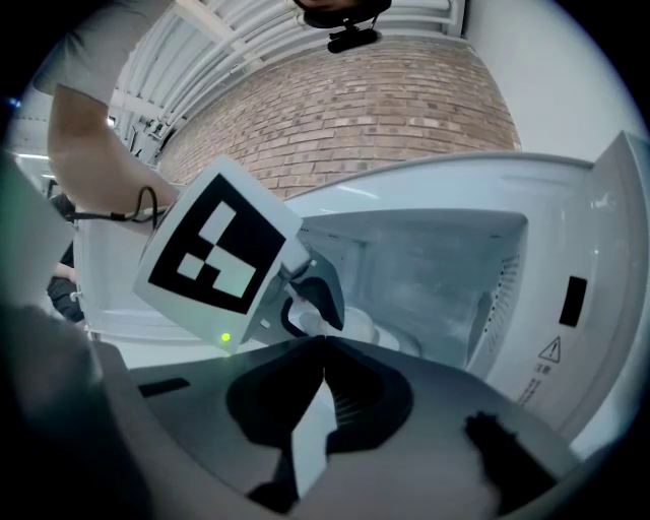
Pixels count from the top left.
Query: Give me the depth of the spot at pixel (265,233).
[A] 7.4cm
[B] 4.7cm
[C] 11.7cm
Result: [A] 7.4cm
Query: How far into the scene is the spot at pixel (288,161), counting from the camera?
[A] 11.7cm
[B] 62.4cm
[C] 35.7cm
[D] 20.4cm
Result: [B] 62.4cm
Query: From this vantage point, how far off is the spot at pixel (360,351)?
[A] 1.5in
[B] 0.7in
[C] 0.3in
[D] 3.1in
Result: [D] 3.1in
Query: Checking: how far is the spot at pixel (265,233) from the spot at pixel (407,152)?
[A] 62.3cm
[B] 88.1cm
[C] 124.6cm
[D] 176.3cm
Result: [A] 62.3cm
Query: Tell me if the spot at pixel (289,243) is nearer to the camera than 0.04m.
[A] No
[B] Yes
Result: [A] No
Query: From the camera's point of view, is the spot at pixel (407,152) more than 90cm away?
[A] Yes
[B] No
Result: [B] No
